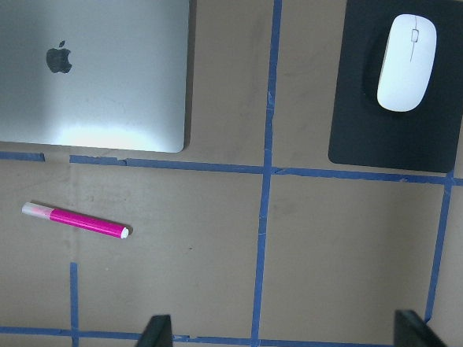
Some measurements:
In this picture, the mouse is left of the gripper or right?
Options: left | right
right

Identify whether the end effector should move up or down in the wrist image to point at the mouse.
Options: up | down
up

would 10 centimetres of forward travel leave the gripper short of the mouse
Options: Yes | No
Yes

